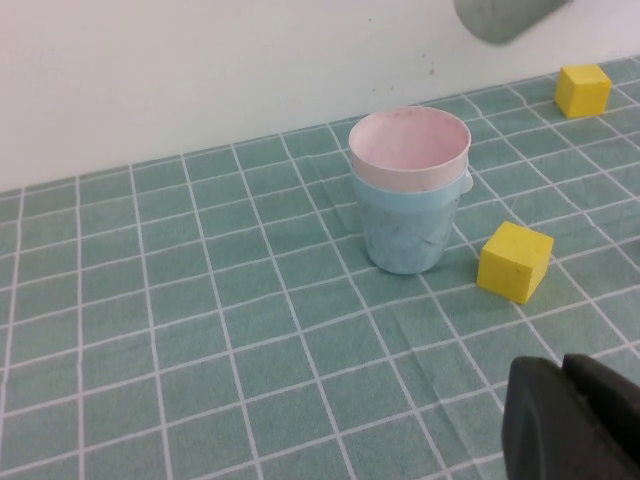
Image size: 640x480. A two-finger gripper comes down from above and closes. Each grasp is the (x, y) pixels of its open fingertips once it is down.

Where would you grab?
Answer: [[538, 102], [626, 106]]

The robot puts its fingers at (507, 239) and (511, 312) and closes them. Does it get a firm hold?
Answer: Yes

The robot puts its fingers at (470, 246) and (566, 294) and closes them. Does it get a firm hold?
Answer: No

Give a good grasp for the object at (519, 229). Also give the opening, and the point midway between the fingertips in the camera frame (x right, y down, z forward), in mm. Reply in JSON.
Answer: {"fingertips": [[500, 298], [550, 262]], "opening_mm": 54, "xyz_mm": [141, 23, 425]}

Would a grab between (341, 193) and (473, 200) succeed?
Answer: Yes

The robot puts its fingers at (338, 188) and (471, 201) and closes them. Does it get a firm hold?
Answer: Yes

